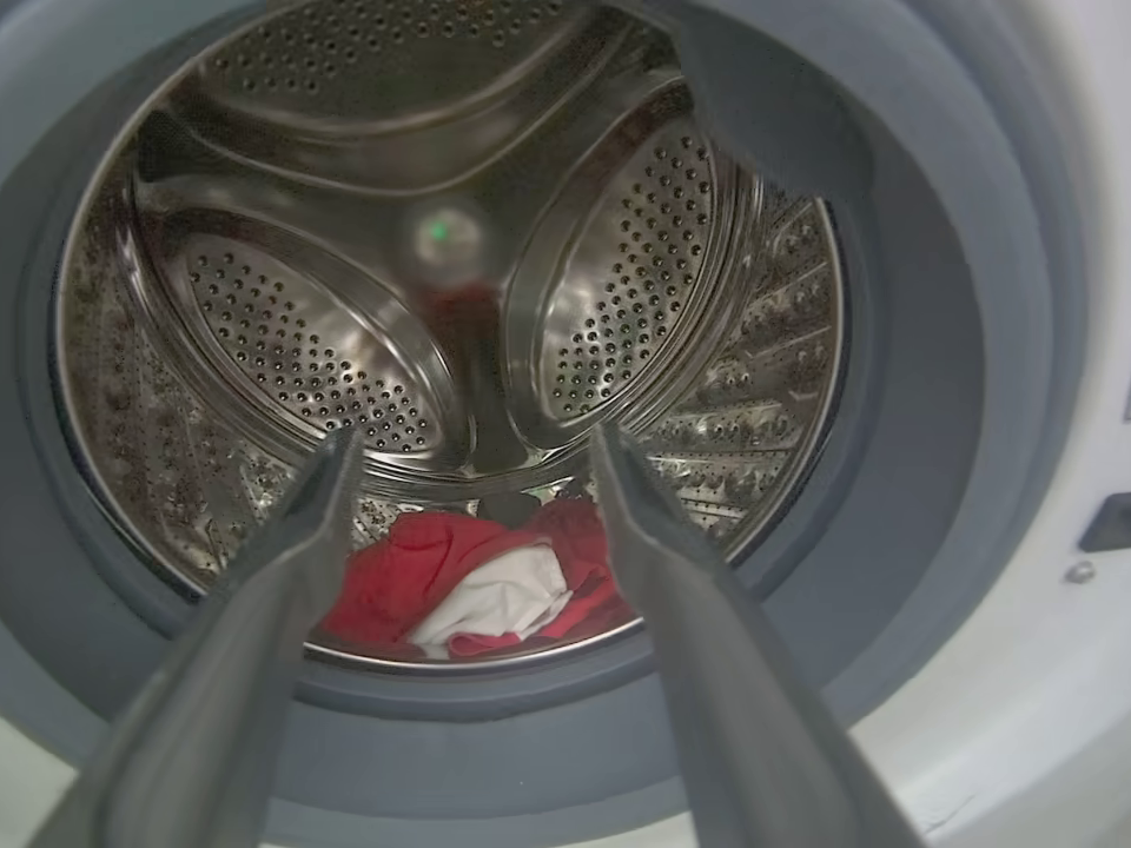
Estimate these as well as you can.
Quick check: width of the clothes?
Answer:
1.6 inches
What size is the clothes along its longest edge?
Answer:
3.9 inches
